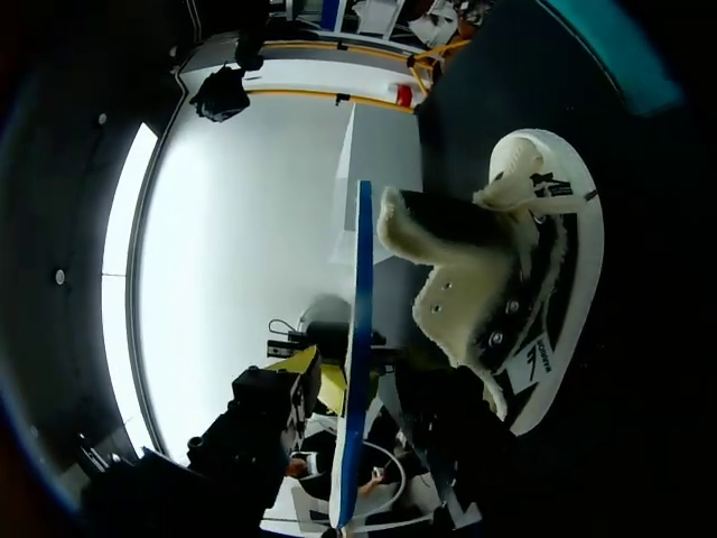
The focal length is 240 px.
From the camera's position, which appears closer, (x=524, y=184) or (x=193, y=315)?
(x=524, y=184)

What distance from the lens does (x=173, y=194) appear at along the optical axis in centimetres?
140.6

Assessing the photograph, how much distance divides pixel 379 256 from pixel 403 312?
17.4 cm

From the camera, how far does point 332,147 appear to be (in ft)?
5.24

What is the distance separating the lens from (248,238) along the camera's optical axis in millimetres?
1494

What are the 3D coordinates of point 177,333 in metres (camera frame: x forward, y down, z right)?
(1.375, 0.523, -1.418)

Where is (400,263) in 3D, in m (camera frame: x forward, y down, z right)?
(0.507, -0.005, 0.086)

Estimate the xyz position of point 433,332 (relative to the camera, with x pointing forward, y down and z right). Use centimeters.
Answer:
(16.7, 5.0, 5.4)

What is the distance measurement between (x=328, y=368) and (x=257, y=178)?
5.555 ft

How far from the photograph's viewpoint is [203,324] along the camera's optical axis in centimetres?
141.4

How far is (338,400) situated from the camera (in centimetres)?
12.0

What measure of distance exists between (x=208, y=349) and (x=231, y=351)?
0.637 feet

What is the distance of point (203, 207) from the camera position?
1442 mm

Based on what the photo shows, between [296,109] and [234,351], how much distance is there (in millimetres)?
1918

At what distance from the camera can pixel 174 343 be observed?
136.4cm

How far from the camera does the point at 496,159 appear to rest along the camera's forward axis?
0.484 feet

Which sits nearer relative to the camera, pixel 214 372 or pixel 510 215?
pixel 510 215

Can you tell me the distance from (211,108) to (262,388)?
162.5 cm

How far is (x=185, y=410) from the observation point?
1.32 metres

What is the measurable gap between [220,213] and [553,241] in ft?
5.91

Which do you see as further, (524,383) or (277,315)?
(277,315)
